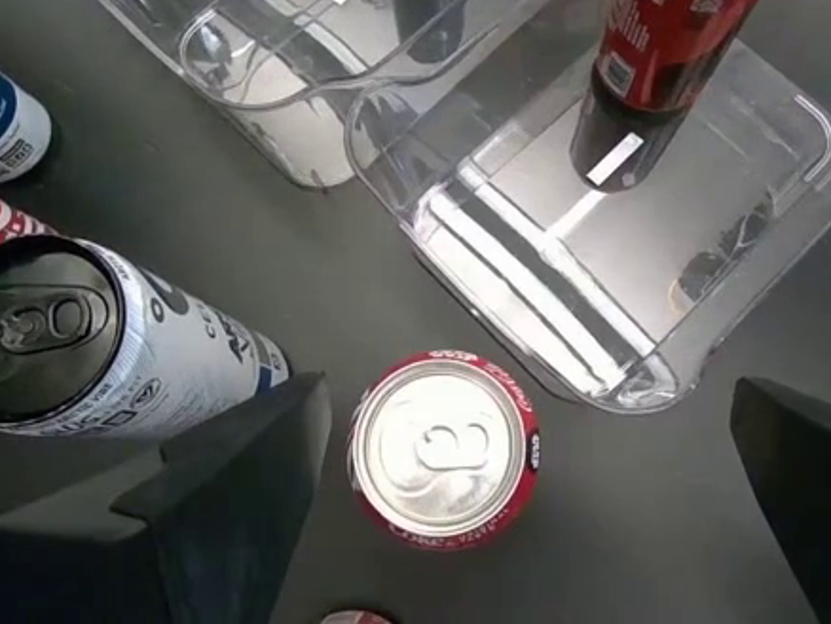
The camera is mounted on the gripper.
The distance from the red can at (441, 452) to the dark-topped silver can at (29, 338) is 0.121 m.
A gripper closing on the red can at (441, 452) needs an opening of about 0.062 m.
